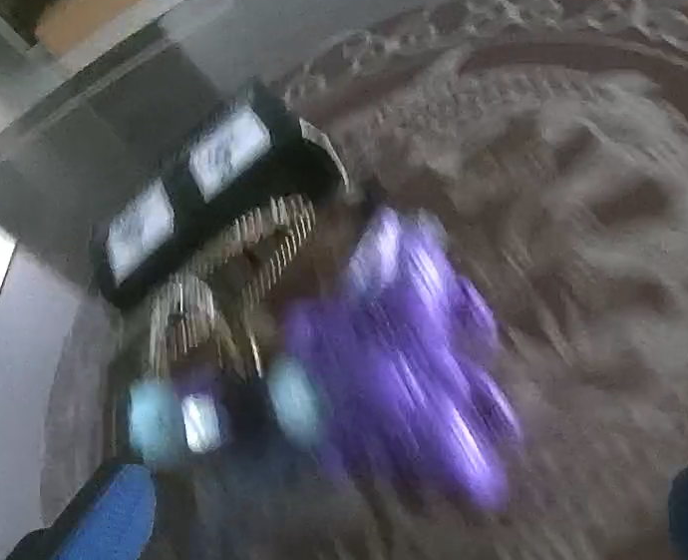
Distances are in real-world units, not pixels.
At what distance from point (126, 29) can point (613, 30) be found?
8.560 ft

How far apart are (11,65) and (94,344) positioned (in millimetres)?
3964

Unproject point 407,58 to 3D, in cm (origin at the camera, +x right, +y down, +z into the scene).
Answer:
(2.7, -9.8, 26.0)

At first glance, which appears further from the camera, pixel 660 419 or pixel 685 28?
pixel 685 28

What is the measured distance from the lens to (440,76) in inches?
9.47

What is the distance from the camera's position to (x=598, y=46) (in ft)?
0.674

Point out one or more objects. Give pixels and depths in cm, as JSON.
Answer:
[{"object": "purple toy", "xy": [398, 361], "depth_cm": 13.0}]

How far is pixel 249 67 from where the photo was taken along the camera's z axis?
0.334m

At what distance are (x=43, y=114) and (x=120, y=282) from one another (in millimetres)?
418

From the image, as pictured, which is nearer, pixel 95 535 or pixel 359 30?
pixel 95 535

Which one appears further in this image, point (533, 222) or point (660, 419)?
point (533, 222)

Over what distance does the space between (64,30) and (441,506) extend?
307.7cm

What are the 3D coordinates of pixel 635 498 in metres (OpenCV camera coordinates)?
(0.066, 0.050, 0.122)

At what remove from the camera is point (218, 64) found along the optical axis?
362 mm

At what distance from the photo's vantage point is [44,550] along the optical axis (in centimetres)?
7.9

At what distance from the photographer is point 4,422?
27.8cm

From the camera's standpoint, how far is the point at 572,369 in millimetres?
148

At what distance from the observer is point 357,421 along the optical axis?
13.7cm
